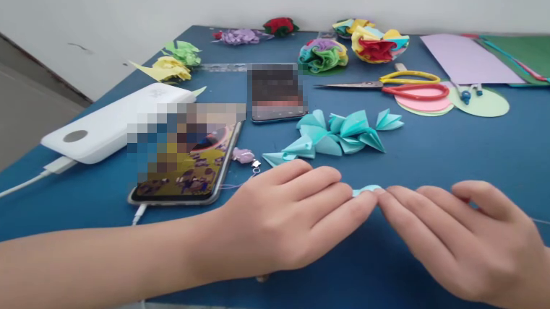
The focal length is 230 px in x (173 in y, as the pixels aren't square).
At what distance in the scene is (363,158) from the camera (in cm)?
25.1

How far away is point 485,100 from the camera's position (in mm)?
277

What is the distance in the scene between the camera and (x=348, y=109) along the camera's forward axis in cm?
29.4

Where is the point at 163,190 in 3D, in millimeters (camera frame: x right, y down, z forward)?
(-101, 41, 252)

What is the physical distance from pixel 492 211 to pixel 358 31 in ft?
1.247

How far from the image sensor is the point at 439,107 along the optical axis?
0.914ft

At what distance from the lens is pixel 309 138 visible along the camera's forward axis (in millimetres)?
255

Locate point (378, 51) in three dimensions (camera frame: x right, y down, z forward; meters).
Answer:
(0.165, -0.217, 0.313)

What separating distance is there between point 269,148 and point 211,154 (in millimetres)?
62

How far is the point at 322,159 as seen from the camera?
0.258 meters

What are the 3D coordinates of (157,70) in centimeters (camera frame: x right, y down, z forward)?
(-17.2, -16.5, 35.1)

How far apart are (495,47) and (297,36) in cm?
42.7

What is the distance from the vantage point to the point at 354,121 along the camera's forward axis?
24.9cm

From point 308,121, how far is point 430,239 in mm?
188

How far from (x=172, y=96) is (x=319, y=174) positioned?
26.3 centimetres

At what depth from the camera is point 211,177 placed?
253mm

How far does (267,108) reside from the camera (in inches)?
12.01
